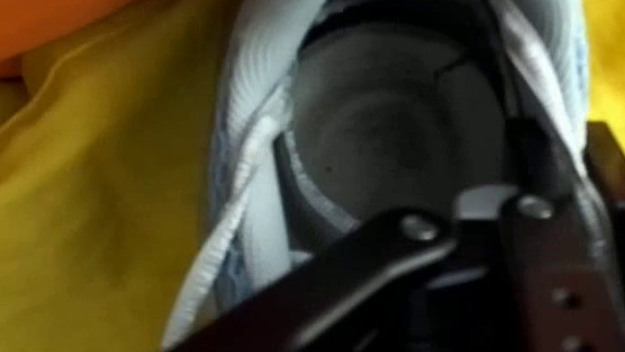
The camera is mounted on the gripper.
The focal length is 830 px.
Prompt: how far is it the spot at pixel (157, 35) to the spot at pixel (386, 82)
(Unit: cm) Digits only.
Response: 6.2

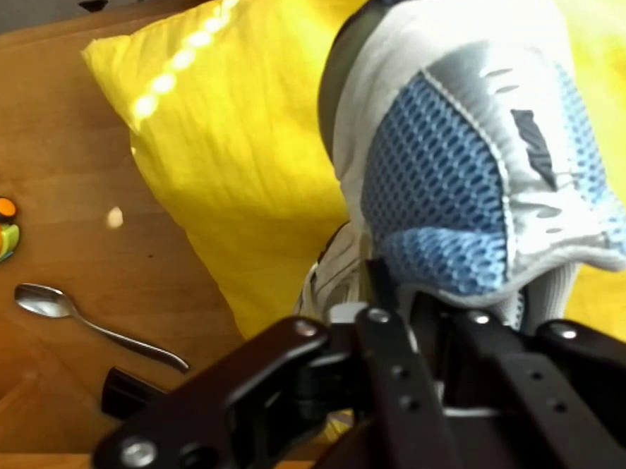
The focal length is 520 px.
Prompt: how far is it the spot at pixel (198, 141) to the spot at pixel (194, 108)
(Unit: cm) Digits only.
Response: 2.2

